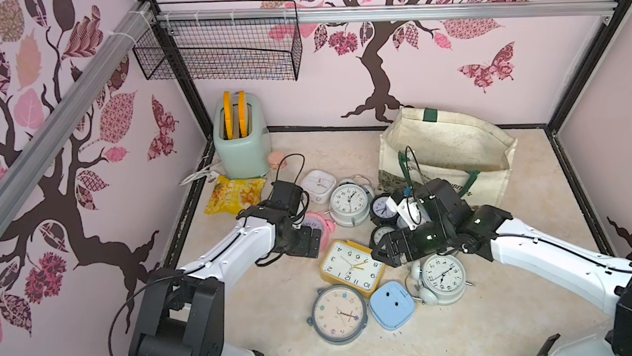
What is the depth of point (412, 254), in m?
0.70
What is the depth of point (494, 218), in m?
0.60
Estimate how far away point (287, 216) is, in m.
0.68
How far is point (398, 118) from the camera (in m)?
0.96
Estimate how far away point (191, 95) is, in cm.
111.5
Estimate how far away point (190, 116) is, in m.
1.17
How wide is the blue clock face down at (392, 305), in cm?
9.7
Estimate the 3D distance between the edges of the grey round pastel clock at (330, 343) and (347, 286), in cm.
12.4
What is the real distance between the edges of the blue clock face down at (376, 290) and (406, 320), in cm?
9.3
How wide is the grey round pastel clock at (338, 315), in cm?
12.6
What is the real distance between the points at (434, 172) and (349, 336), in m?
0.41
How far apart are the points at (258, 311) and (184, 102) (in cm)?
67.3
